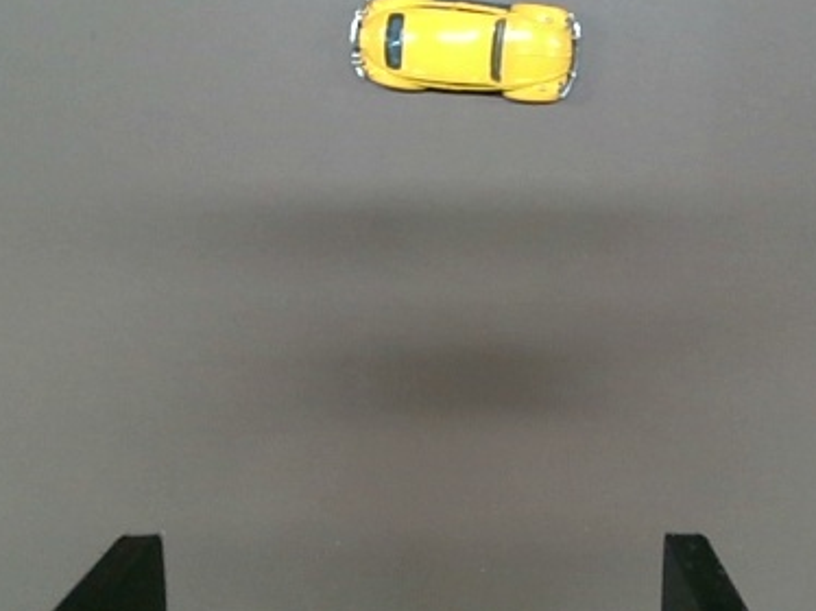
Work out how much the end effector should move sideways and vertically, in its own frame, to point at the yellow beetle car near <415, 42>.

left by 16 millimeters, up by 131 millimeters

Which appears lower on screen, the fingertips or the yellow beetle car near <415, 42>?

the fingertips

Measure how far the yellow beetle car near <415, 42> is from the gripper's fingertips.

283 millimeters

